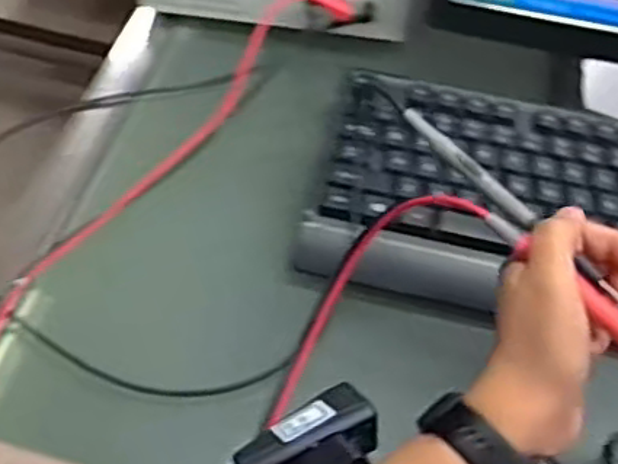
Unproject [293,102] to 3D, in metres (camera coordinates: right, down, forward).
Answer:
(-0.013, -0.103, 0.705)

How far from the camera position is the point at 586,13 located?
0.584m

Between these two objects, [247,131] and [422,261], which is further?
[247,131]

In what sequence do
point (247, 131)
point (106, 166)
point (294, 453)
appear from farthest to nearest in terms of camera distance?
1. point (247, 131)
2. point (106, 166)
3. point (294, 453)

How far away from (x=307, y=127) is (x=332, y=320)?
0.243 m

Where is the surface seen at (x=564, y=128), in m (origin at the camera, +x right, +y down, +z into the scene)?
(0.172, -0.070, 0.597)

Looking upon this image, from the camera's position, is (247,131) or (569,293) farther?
(247,131)

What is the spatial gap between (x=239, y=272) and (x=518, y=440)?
1.094 feet

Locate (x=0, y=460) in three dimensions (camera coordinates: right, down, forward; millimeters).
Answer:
(-158, 117, 458)

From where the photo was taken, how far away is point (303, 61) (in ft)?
2.266

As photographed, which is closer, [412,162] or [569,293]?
[569,293]

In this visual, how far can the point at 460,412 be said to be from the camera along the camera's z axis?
40.0 centimetres

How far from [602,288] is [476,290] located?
100 mm

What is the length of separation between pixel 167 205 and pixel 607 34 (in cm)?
33.8

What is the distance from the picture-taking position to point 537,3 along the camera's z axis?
59.1 cm

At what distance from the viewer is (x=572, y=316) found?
1.348 feet

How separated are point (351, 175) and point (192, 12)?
222 mm

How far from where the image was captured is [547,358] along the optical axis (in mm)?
400

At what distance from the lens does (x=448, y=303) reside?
0.534m

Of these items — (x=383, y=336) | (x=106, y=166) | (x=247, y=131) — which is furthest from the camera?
(x=247, y=131)

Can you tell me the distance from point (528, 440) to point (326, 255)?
187 mm

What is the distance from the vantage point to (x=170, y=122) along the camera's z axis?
0.634m

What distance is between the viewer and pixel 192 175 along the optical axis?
657 millimetres
